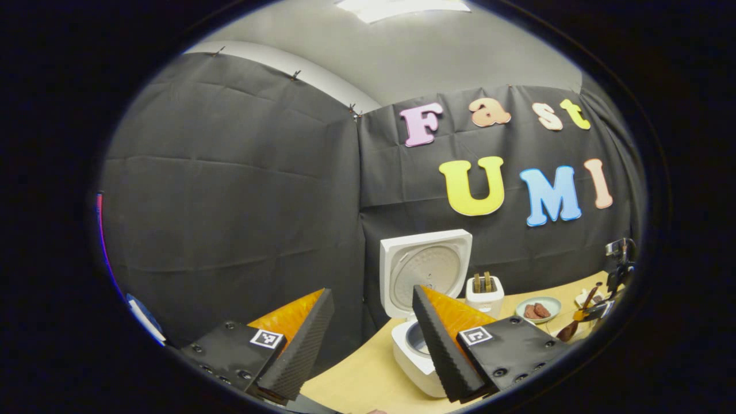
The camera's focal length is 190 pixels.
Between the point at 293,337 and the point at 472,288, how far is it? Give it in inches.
27.1
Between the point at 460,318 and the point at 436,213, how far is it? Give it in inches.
35.6
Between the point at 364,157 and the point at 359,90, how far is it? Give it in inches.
84.4
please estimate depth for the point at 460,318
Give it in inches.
3.3
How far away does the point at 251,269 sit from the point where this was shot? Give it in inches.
22.6
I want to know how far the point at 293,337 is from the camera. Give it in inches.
2.7
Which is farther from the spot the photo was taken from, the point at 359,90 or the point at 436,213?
point at 359,90
